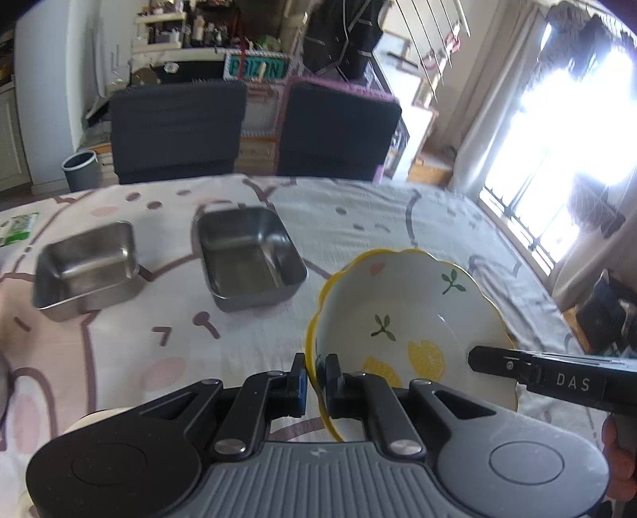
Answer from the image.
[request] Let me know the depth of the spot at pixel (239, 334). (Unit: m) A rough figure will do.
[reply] ~0.30 m
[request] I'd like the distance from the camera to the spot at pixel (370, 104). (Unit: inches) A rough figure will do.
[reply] ~33 in
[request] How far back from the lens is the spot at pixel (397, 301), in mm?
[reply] ~204 mm
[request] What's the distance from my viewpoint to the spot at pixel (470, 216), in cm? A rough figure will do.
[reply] ~62 cm
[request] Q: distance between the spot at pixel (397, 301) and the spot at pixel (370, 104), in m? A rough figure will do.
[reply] ~0.89 m
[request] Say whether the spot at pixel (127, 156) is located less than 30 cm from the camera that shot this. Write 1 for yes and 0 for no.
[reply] 0
